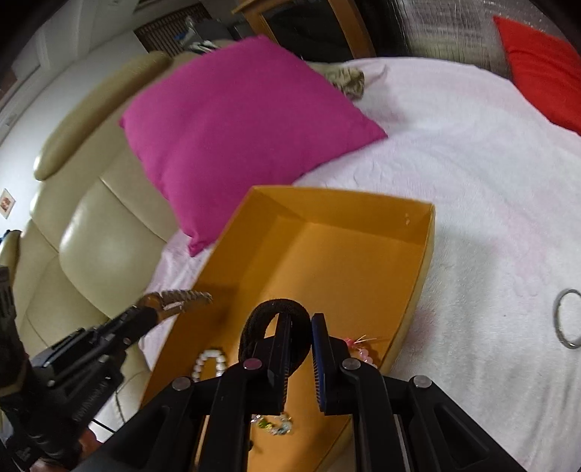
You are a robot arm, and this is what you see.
Q1. is the spot at (x=401, y=378) further away than 31 centimeters from cam
Write 1 for yes and 0 for no.
A1. 0

Q2. Relative to the camera, is the spot at (x=258, y=178) nearer than the spot at (x=247, y=271)? Write 1 for yes and 0 for no.
A2. 0

Q3. How far is the spot at (x=258, y=178) away from the spot at (x=401, y=378)?
A3. distance from the spot at (x=258, y=178) to the spot at (x=401, y=378) is roughly 30.1 centimeters

Q4. Quick one: depth of the spot at (x=289, y=145)?
A4. In camera coordinates, the spot at (x=289, y=145) has a depth of 32.9 centimeters.

Q5. Pick the farther one: the spot at (x=307, y=291) or the spot at (x=203, y=85).
A5. For the spot at (x=307, y=291) versus the spot at (x=203, y=85), the deeper object is the spot at (x=203, y=85).

Q6. Checking: how far is the spot at (x=116, y=201) from my camera right now?
A6. The spot at (x=116, y=201) sits 37.8 centimeters from the camera.

